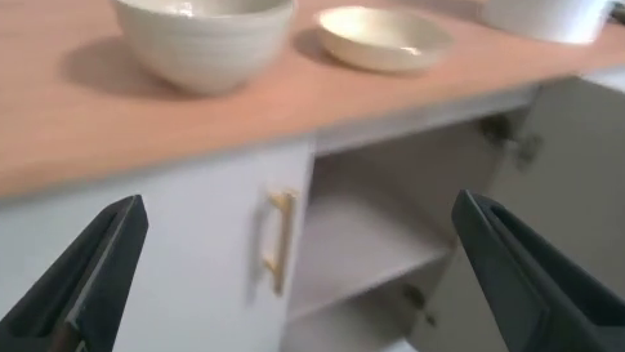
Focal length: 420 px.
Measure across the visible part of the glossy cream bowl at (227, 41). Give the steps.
True size ≈ 12.2 cm
Edges: (126, 41), (285, 41)
Size in pixels = 285 - 126 = 159 px
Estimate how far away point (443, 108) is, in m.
0.447
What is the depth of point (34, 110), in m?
0.294
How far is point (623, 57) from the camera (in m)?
0.564
